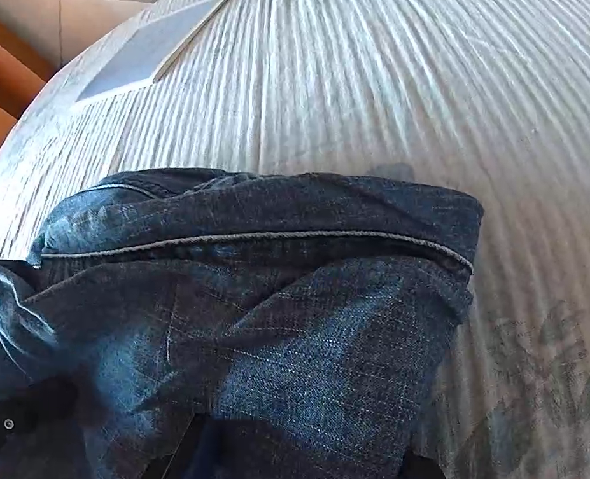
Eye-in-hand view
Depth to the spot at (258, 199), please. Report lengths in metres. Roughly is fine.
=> 0.12 metres
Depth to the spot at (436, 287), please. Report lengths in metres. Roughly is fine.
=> 0.11 metres
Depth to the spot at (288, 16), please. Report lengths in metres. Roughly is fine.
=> 0.30 metres
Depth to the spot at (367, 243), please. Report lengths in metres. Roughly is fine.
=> 0.11 metres
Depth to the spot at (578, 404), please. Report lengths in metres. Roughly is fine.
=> 0.10 metres
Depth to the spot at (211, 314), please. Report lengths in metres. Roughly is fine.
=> 0.12 metres
